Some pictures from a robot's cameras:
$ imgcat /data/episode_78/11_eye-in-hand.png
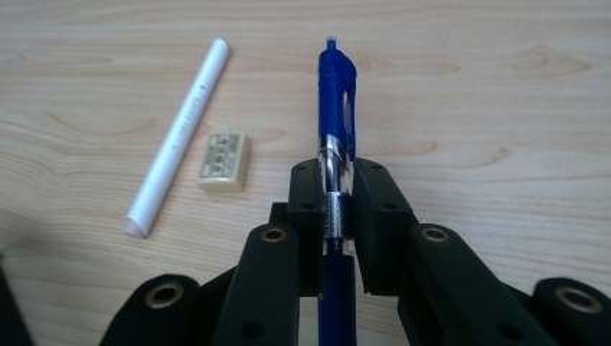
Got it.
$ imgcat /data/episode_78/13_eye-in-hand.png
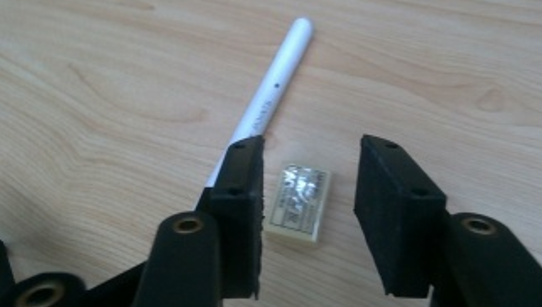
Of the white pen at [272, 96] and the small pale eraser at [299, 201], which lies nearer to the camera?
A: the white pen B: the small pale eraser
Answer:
B
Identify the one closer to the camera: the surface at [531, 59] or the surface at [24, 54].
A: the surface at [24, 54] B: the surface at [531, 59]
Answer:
B
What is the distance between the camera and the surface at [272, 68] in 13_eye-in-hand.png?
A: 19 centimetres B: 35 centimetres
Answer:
A
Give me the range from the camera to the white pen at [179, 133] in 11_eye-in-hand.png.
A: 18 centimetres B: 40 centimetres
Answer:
A
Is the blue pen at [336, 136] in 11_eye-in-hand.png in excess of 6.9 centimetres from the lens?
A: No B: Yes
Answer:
B
